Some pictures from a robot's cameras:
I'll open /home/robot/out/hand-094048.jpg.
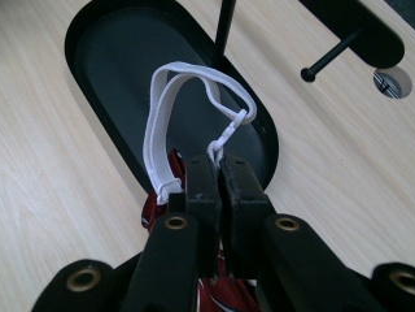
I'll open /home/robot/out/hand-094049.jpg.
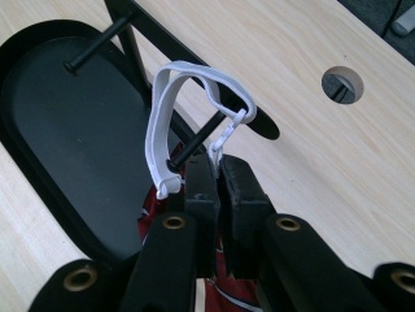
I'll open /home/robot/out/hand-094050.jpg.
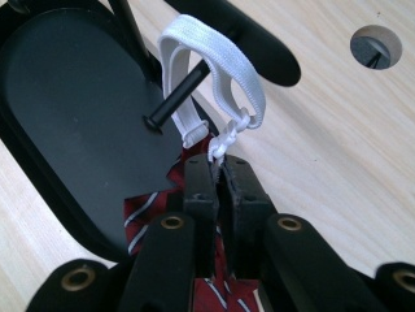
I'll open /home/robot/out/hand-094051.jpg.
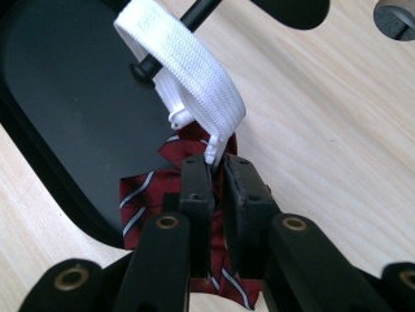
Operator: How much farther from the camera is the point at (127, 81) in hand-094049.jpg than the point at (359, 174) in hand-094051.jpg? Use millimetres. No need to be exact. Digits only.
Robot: 77
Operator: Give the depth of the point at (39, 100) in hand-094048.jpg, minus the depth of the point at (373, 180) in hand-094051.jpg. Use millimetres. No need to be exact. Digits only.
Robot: 73
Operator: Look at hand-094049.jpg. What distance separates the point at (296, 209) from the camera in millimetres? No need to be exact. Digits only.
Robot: 303
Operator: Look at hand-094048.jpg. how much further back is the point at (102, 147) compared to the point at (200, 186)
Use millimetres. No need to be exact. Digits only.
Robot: 223
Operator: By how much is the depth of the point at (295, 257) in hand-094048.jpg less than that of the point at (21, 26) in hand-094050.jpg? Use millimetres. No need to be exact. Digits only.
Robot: 232
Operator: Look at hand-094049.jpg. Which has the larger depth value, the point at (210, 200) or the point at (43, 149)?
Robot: point at (43, 149)
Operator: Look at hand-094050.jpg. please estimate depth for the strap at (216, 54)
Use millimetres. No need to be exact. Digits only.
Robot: 75
